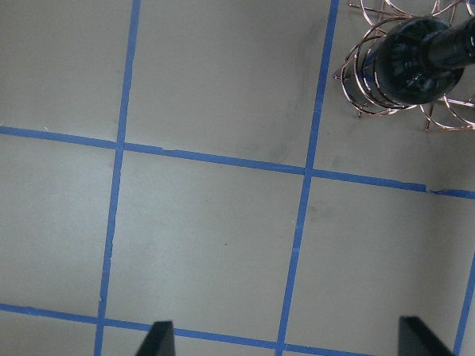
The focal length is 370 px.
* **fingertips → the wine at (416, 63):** 0.232m.
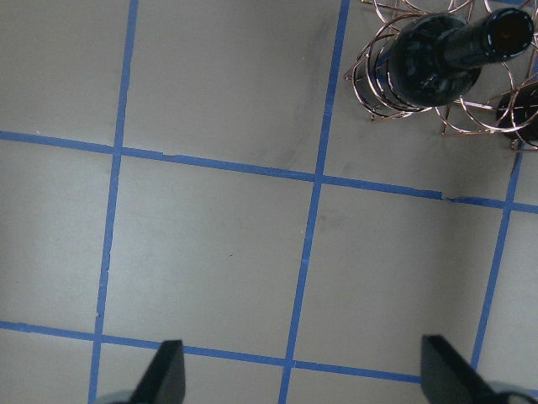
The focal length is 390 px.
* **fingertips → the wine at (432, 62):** 0.230m.
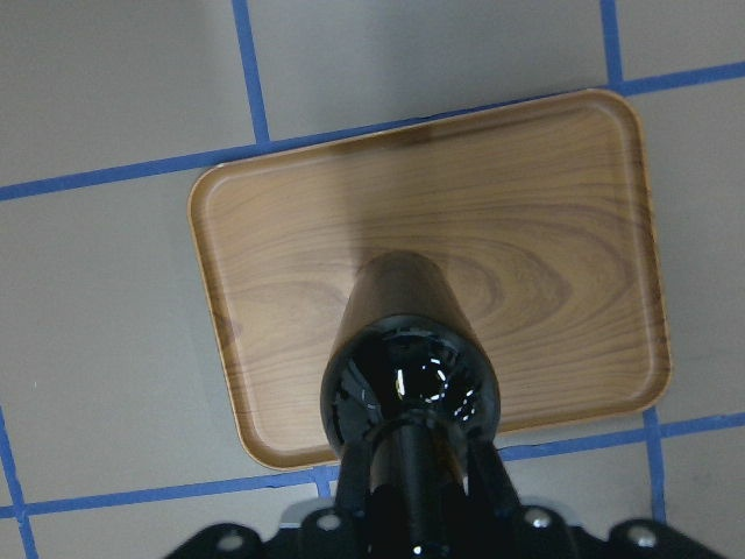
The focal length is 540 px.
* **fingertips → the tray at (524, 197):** 0.254m.
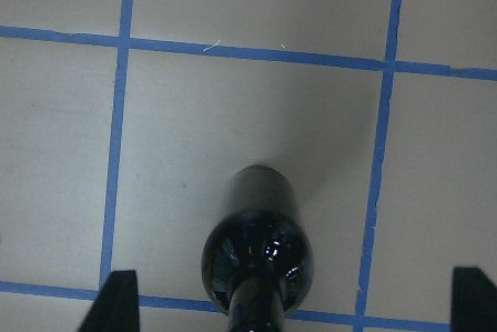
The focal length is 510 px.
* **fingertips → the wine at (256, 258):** 0.147m.
